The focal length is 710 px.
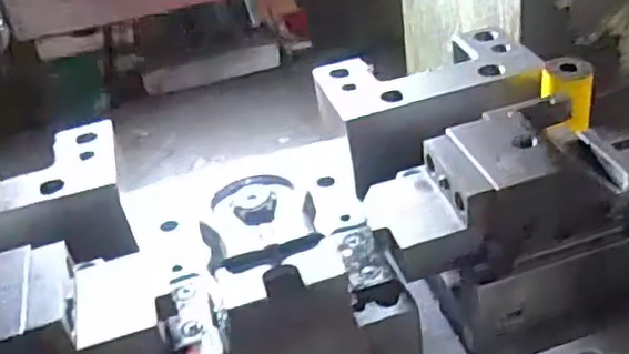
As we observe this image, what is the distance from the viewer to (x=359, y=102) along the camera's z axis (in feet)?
2.470

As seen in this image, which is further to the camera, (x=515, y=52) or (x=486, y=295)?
(x=515, y=52)

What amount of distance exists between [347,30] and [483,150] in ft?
4.826

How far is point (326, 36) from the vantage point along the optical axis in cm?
208.2

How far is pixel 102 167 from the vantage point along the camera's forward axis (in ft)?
2.406

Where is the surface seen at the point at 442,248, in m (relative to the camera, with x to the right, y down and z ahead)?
(0.103, 0.057, 0.561)

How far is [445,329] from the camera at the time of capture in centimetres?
61.8

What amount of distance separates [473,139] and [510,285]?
4.98 inches

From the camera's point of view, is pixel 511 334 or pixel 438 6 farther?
pixel 438 6

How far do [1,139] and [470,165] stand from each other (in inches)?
65.82

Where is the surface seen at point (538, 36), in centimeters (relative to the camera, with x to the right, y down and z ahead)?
(31.8, -19.9, 98.7)

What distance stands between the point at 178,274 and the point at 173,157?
93.1 centimetres

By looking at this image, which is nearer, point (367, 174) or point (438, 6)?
point (367, 174)

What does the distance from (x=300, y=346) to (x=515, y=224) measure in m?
0.201

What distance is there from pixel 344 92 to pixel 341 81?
0.021 m

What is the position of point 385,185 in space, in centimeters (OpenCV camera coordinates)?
(6.9, 0.9, 67.4)

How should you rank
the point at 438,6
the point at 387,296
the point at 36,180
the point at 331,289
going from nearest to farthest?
the point at 331,289, the point at 387,296, the point at 36,180, the point at 438,6

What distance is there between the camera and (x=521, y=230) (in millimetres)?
543

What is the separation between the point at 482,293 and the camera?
0.566m

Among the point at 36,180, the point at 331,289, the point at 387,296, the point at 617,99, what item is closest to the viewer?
the point at 331,289

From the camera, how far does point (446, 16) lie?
1243mm

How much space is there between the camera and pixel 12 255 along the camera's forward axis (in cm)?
56.1

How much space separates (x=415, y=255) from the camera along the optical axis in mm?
560
